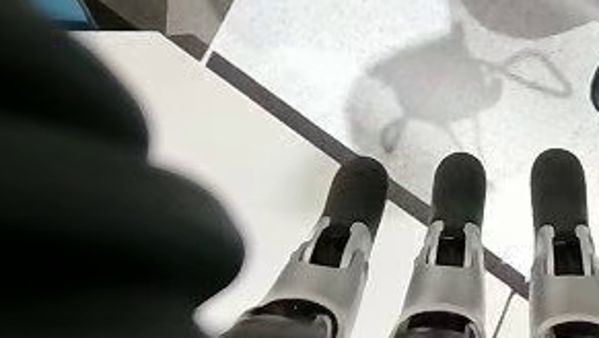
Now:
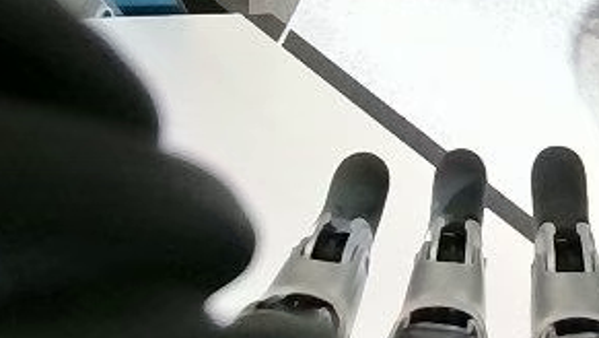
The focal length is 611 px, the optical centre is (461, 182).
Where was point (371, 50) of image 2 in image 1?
[302, 70]
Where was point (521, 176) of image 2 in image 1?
hidden
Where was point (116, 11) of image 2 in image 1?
hidden
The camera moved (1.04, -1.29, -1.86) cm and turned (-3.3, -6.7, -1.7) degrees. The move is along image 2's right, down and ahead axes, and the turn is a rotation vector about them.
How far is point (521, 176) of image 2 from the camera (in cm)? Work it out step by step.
Match in image 1: hidden, so can't triangulate
Depth ≈ 57.7 cm
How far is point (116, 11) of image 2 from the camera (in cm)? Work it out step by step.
Match in image 1: hidden, so can't triangulate
Depth ≈ 44.7 cm
